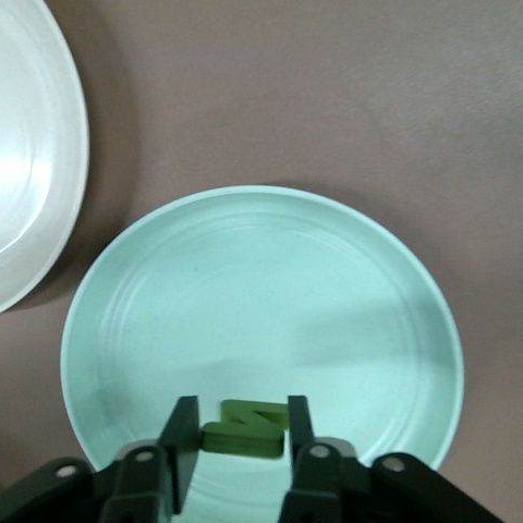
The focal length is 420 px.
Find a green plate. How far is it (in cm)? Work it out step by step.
Position in the image: (250, 293)
Endpoints: (65, 327), (454, 326)
Size in the image = √((454 - 65)² + (327 - 326)²) = 389 px
Actual size ≈ 18.7 cm
Depth = focal length × actual size / size in the image = 420 × 18.7 / 389 = 20.2 cm
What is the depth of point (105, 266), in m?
0.201
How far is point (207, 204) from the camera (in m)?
0.195
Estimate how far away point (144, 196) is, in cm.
22.0
